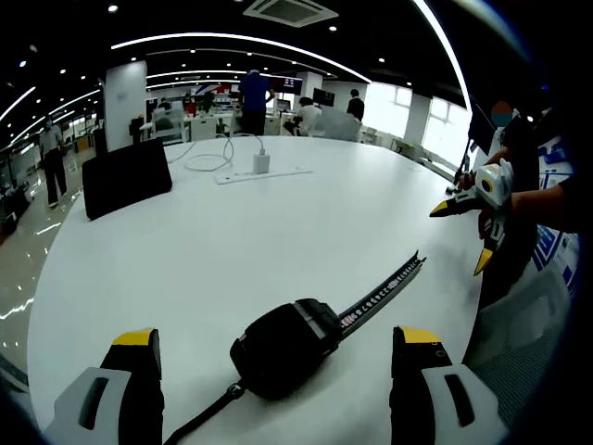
As far as I can tell, pixel <243, 330> is 18.3 centimetres from the camera.
In camera coordinates, pixel <231, 160> has a depth of 59.8 centimetres.
Of pixel <215, 127> and pixel <335, 244>, the more distant from the viewpoint is pixel <215, 127>.
The distance separating pixel <335, 244> and pixel <243, 330> is roughly 20.0 centimetres.
Pixel <426, 128> sits 352.7 centimetres from the camera.
Of pixel <237, 125> and pixel <436, 268>, the shallower in depth is pixel <436, 268>.
The distance from pixel <215, 127> to pixel <237, 125> is 38.5 centimetres.
